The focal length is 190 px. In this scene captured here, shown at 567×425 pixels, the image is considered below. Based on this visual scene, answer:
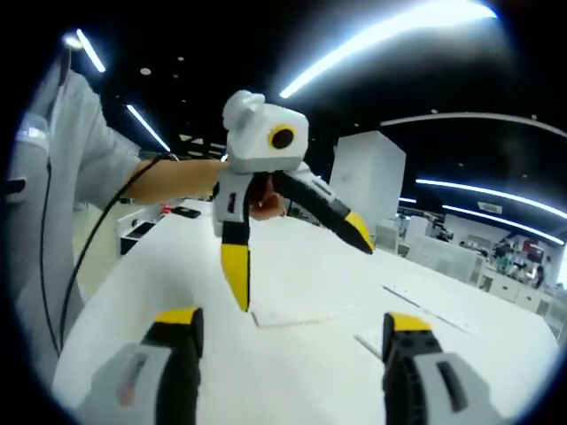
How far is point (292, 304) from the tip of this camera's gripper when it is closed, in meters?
0.158

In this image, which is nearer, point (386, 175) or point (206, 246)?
point (206, 246)

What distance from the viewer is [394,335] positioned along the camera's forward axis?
0.239 feet

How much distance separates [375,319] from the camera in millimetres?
251

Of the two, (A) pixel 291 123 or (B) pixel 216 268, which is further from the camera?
(B) pixel 216 268

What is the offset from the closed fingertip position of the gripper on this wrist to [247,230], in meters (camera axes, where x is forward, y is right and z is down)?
(0.015, -0.044, -0.049)

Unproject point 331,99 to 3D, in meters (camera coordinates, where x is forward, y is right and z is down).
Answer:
(2.299, 0.627, -1.855)

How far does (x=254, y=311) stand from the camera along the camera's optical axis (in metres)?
0.228

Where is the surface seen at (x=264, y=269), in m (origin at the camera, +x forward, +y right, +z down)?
(0.383, -0.054, 0.099)

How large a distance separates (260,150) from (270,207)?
3.22 inches

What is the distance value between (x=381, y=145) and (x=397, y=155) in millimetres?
516

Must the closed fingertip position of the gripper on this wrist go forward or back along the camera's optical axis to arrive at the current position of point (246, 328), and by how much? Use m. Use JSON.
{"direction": "forward", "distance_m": 0.060}

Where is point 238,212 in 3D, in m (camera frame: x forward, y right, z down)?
(0.148, -0.042, -0.008)

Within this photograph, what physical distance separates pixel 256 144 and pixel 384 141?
126.42 inches

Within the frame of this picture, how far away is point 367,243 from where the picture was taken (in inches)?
6.79

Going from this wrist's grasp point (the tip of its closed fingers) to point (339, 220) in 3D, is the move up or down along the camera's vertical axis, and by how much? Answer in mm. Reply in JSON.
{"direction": "up", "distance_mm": 58}

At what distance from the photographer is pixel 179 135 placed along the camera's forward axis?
3.643m

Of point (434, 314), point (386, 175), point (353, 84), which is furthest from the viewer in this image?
point (386, 175)

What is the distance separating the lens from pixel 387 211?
2823 millimetres

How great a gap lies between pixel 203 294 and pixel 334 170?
3321mm

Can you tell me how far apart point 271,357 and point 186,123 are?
4877mm

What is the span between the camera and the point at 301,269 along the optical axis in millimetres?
430

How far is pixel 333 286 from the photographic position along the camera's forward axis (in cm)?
36.4

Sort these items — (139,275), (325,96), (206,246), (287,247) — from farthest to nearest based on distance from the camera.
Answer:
1. (325,96)
2. (287,247)
3. (206,246)
4. (139,275)

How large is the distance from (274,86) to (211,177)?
2.774 m

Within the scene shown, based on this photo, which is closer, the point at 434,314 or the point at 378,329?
the point at 378,329

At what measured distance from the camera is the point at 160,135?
3294 mm
